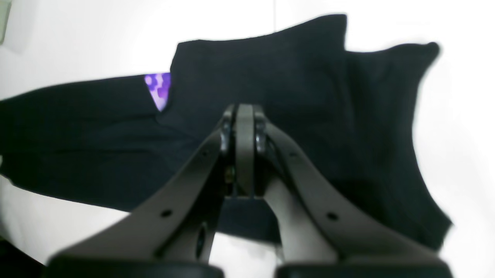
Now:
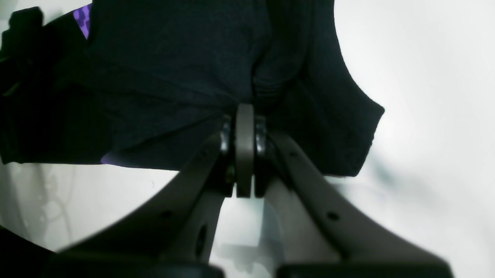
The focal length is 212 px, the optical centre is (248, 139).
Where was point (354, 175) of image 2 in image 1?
hidden
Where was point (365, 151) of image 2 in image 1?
hidden
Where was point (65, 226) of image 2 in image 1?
hidden
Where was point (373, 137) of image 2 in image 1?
hidden
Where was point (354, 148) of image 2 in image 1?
hidden
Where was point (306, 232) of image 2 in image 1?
on the gripper
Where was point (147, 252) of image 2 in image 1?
on the gripper
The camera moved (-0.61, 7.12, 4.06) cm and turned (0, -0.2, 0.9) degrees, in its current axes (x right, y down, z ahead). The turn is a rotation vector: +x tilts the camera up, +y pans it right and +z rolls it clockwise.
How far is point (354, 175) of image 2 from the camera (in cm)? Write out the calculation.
Match in image 1: hidden, so can't triangulate
Estimated depth ~ 13.0 cm
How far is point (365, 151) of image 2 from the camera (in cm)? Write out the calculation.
Match in image 1: hidden, so can't triangulate
Estimated depth ~ 12.8 cm
